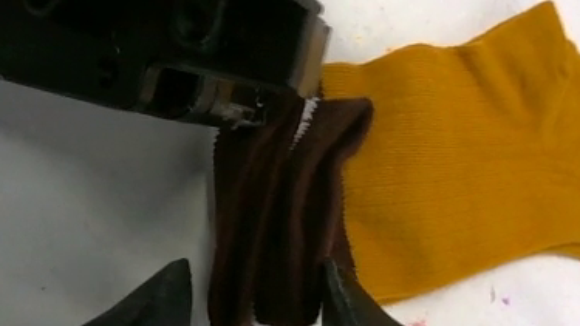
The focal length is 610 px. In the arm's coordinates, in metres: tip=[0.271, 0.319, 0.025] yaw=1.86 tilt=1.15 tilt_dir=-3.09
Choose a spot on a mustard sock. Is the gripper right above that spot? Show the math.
Mustard sock: pixel (504, 153)
Spot straight below the gripper: (252, 279)
Gap right in the image ≈ 0.105 m
Gap up in the image ≈ 0.050 m
Image right, in the arm's axes = (cos(yaw), sin(yaw)) = (cos(1.86), sin(1.86)) = (-0.285, 0.958)
Image up, in the arm's axes = (-sin(yaw), cos(yaw)) = (-0.958, -0.285)
Move = gap right · image right + gap up · image up = 0.105 · (-0.285, 0.958) + 0.050 · (-0.958, -0.285) = (-0.078, 0.086) m
New position = tip + move = (0.271, 0.319) + (-0.078, 0.086) = (0.193, 0.405) m
Length of the move = √((-0.078)² + 0.086²) = 0.116 m
Lined up (within 0.02 m)? 0.116 ≥ 0.02, so no
